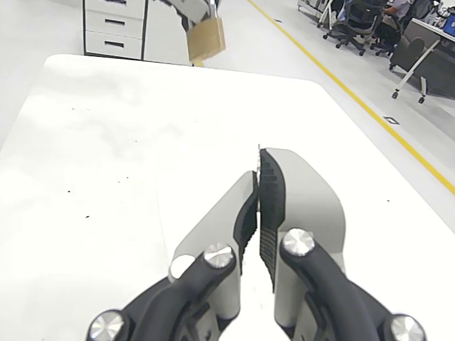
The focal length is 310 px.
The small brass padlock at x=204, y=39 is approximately 38 mm in width.
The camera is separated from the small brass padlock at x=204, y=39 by 304 mm.
